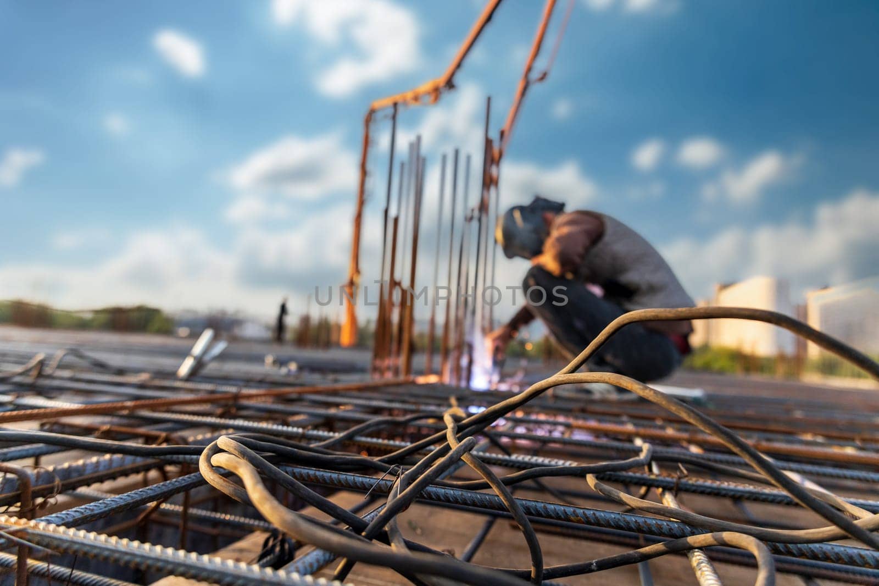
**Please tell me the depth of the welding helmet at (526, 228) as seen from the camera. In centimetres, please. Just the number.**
243.9

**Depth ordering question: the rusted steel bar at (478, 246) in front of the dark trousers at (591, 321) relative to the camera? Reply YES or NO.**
NO

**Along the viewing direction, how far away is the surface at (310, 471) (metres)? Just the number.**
0.909

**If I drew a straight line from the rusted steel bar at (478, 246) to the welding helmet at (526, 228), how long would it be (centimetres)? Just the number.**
68.9

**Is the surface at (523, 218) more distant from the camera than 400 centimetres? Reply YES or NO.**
NO

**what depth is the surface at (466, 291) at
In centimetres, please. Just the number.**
320.1

